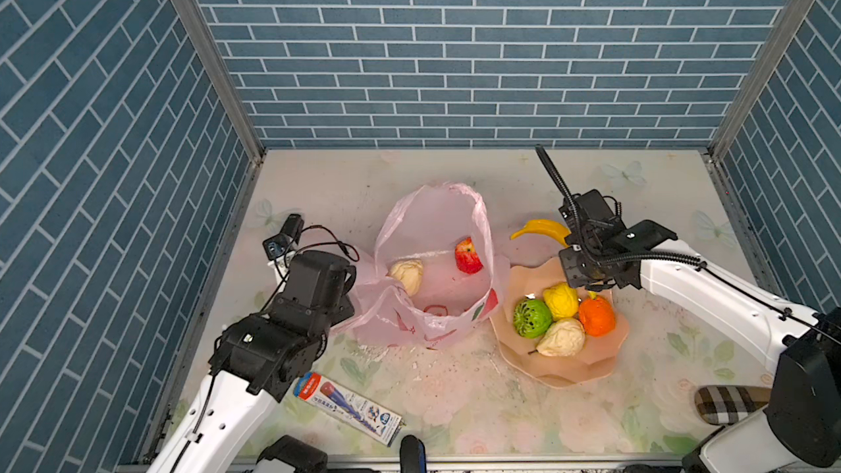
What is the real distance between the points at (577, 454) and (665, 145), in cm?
80.9
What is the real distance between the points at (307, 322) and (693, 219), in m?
0.896
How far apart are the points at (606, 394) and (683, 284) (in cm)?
39.6
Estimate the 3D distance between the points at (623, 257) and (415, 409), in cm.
47.0
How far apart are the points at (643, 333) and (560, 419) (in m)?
0.234
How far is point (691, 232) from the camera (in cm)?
109.3
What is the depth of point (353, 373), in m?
0.877
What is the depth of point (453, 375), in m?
0.877
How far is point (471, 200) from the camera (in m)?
0.680
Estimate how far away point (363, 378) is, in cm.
87.0
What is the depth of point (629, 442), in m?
0.808
